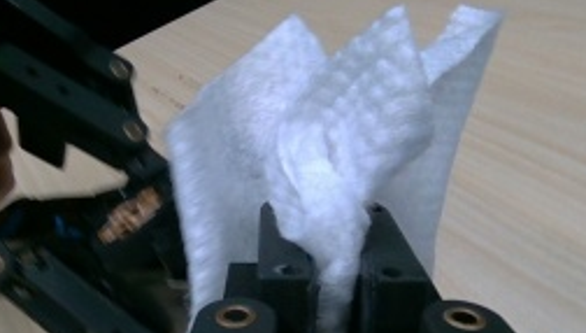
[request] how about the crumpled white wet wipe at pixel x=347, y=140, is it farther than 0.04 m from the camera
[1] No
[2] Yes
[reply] [2]
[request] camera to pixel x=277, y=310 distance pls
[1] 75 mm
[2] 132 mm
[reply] [1]
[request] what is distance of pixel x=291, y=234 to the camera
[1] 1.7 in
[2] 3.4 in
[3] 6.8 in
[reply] [2]
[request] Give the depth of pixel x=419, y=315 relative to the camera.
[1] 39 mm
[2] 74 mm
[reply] [2]
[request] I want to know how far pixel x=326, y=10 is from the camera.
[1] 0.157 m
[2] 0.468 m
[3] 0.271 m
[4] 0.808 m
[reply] [2]
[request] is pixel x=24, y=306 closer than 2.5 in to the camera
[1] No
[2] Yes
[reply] [1]
